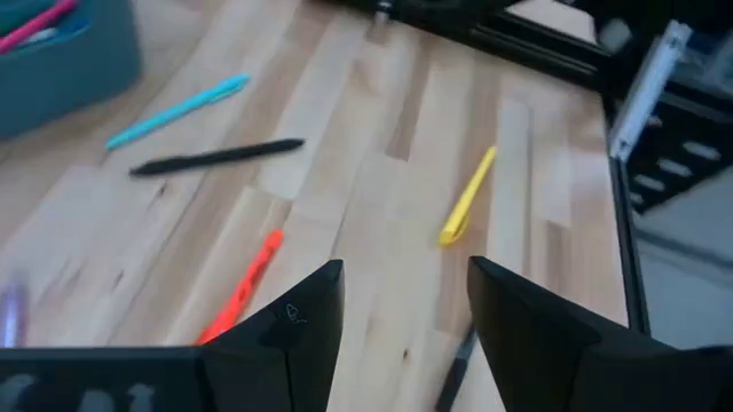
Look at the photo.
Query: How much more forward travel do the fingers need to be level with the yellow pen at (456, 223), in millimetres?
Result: 213 millimetres
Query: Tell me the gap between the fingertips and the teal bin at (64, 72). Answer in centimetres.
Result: 31.6 centimetres
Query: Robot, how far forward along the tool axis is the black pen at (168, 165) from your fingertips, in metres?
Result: 0.204 metres
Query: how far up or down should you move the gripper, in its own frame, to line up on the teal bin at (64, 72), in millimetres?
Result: 58 millimetres up
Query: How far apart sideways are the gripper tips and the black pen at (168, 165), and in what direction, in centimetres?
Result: 17.9 centimetres left
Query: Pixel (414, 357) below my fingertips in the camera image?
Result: Yep
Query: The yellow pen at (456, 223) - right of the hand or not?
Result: Yep
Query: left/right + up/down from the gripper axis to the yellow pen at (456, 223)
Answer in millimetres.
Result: 66 millimetres right, 70 millimetres down
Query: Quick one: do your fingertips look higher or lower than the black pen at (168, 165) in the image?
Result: Lower
